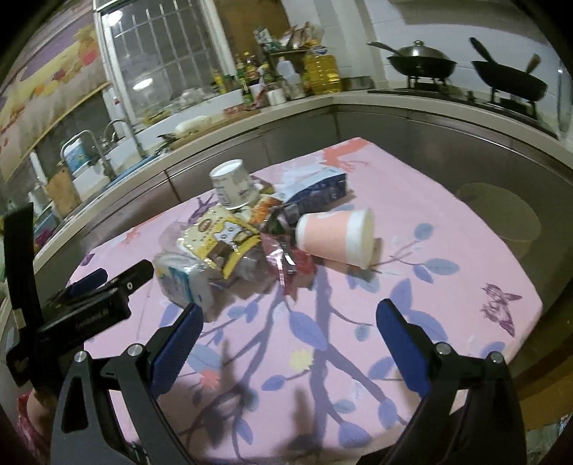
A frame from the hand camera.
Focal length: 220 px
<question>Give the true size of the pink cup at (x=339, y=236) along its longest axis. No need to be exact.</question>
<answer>9 cm</answer>
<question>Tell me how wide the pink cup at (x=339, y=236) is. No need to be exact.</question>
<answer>6 cm</answer>
